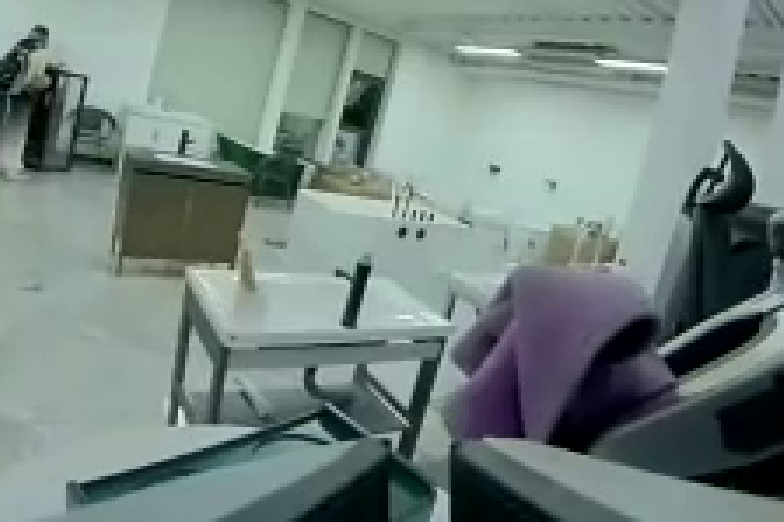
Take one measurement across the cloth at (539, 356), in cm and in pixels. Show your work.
Physical span ≈ 8.8 cm
Opposite edges: (449, 351), (666, 365)
Span in the image = sqrt((666 - 449)^2 + (365 - 351)^2) = 217 px
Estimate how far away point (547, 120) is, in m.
5.043
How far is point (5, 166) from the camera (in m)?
4.010
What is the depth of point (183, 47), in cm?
460.7
